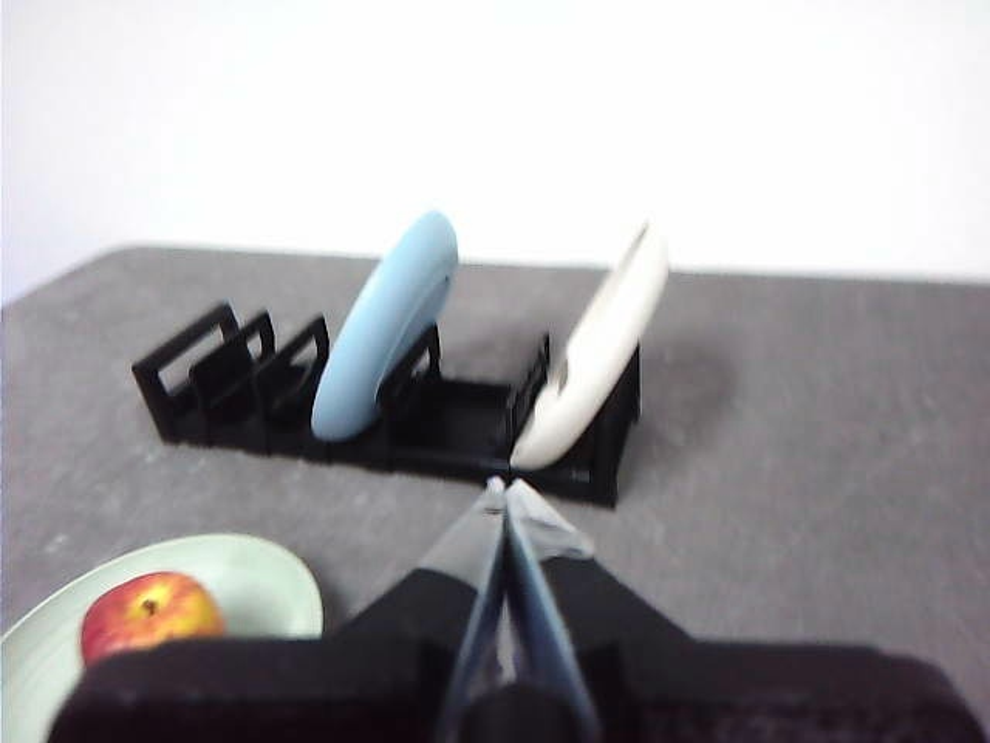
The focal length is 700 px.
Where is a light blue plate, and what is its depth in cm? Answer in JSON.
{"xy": [399, 301], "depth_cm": 46.0}
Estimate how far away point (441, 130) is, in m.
0.813
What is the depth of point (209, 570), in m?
0.461
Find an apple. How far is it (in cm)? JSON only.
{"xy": [157, 607], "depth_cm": 36.9}
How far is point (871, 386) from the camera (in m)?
0.585
